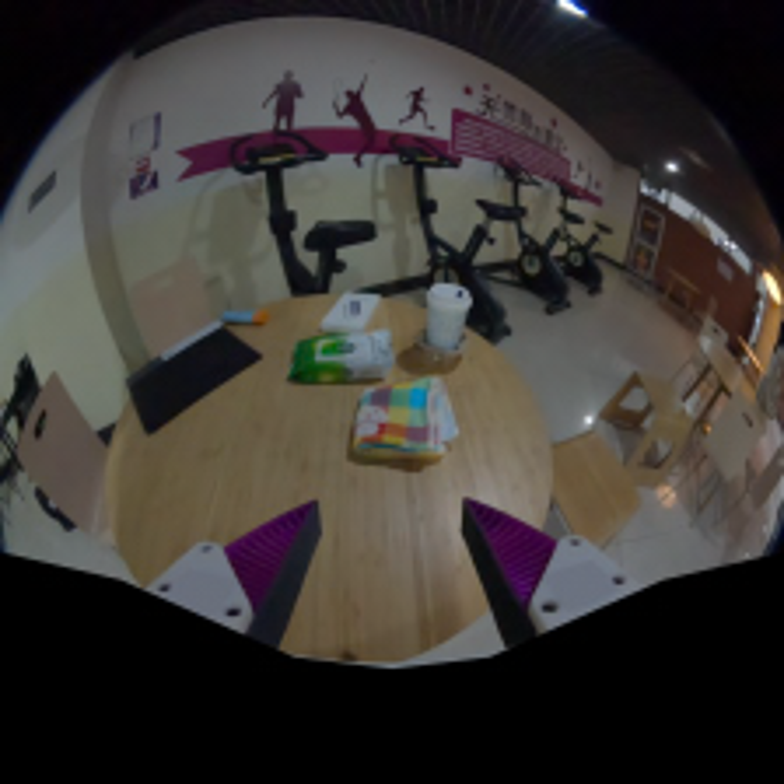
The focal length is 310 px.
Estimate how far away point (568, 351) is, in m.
2.295
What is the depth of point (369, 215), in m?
2.135
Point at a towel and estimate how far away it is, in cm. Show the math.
Pixel: (414, 421)
Opposite edges: (358, 420), (453, 420)
Span in pixels = 453 - 358 = 95 px
Actual span ~ 15.2 cm
Depth = focal length * actual span / span in pixels = 310 * 15.2 / 95 = 49.6 cm
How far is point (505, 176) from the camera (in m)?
2.382
